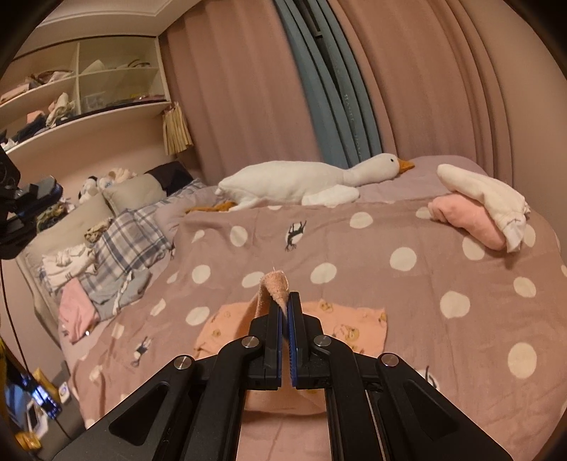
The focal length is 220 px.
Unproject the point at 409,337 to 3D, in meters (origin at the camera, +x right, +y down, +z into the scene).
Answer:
(0.212, 0.157, 0.298)

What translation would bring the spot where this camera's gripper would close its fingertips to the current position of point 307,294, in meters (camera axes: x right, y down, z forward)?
(0.055, 0.081, 0.368)

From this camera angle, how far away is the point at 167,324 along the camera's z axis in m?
0.513

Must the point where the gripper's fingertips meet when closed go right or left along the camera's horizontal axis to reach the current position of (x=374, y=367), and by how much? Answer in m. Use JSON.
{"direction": "right", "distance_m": 0.033}

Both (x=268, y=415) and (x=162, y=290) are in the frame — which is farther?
(x=162, y=290)

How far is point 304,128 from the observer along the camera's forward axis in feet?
4.098

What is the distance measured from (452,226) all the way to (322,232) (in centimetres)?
36.6

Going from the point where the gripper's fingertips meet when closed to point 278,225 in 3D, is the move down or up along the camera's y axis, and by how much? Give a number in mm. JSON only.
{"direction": "up", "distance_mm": 95}

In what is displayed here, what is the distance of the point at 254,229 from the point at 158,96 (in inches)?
62.67

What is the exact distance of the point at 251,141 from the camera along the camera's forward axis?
1.439 m

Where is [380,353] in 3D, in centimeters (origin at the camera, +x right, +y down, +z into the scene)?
(15.6, 17.4, 29.3)

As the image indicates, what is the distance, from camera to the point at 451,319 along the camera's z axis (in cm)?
28.7

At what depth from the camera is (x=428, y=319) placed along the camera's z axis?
311mm

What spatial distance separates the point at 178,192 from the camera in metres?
1.318

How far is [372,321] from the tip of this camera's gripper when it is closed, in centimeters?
28.3

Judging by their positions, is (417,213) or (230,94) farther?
(230,94)

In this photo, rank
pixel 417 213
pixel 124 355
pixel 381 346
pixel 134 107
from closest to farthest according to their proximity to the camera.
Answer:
pixel 381 346
pixel 124 355
pixel 417 213
pixel 134 107

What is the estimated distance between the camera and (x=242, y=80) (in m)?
1.199

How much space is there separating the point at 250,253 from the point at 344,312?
0.389 meters

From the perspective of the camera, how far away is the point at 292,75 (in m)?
1.075

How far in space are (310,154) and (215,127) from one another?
2.617 ft

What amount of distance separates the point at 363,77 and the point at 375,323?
124.8 centimetres

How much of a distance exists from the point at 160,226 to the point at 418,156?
1.518m

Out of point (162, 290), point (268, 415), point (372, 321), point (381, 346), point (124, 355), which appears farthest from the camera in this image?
point (162, 290)

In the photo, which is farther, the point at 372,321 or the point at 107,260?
the point at 107,260

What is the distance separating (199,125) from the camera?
150.6 cm

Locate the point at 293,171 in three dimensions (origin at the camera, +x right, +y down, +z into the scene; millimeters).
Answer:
(40, -278, 811)
